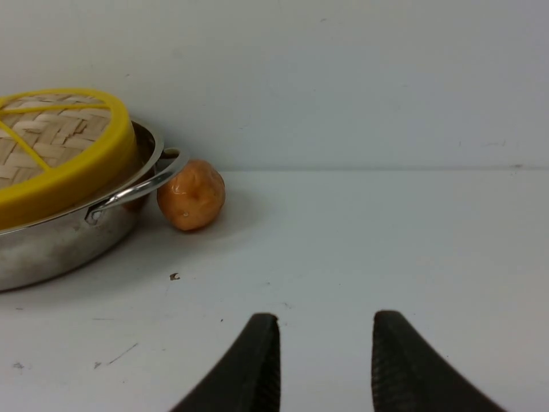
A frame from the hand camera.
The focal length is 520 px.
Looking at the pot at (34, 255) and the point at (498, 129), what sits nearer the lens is the pot at (34, 255).
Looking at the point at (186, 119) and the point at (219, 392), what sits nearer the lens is the point at (219, 392).
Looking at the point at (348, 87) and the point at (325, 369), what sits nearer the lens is the point at (325, 369).
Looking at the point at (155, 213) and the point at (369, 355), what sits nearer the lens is the point at (369, 355).
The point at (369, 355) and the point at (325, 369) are 3 cm apart.
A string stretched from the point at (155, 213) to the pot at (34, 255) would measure 15 cm.
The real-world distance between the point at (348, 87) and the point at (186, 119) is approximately 19 cm.
